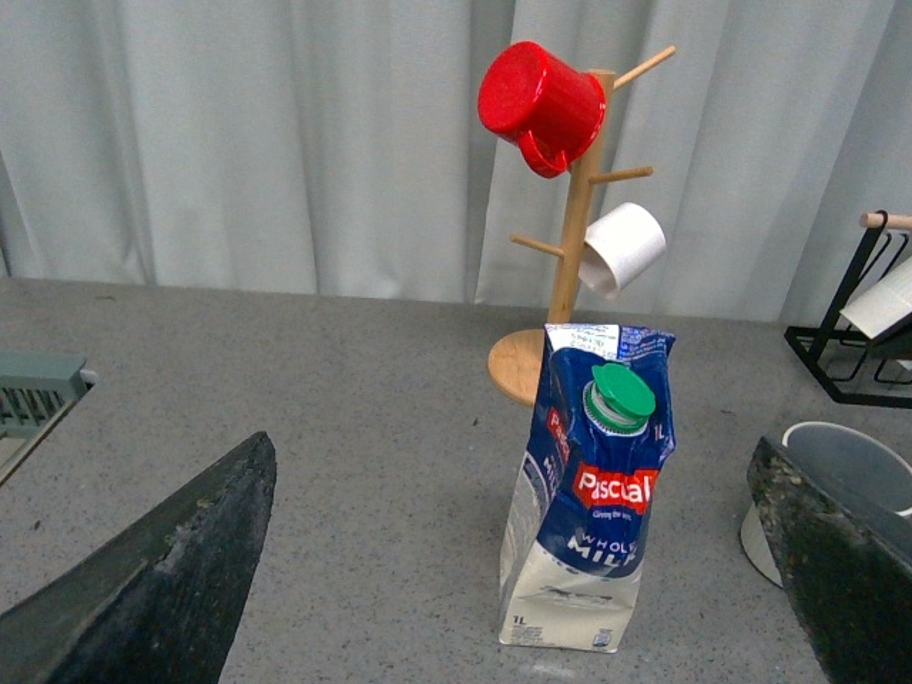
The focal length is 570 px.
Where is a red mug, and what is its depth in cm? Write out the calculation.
Position in the image: (537, 101)
Edge pixels: (493, 60), (589, 145)
Apparent size = √((589 − 493)² + (145 − 60)²) = 128 px
Real size ≈ 9.4 cm
Distance = focal length × real size ÷ apparent size = 570 × 9.4 ÷ 128 = 41.9 cm
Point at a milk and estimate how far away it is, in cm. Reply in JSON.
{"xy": [593, 499], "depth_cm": 25.4}
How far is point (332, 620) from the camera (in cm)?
36.1
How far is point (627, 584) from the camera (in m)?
0.293
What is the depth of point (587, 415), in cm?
26.0
